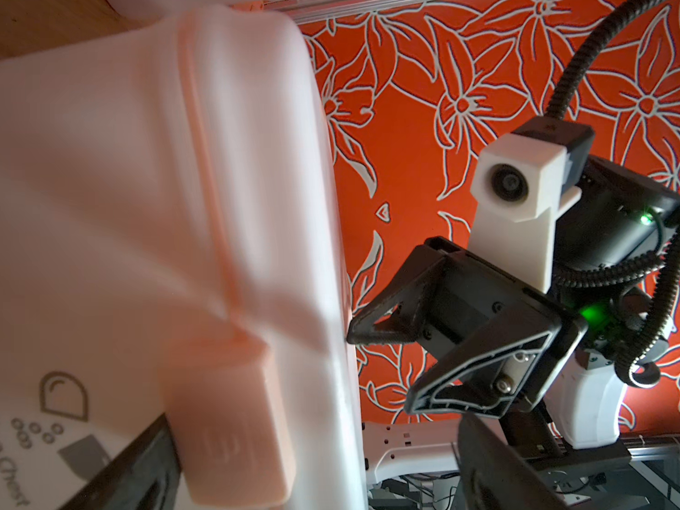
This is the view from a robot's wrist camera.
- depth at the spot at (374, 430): 472 millimeters
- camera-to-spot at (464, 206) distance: 716 millimeters
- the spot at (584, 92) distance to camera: 685 millimeters
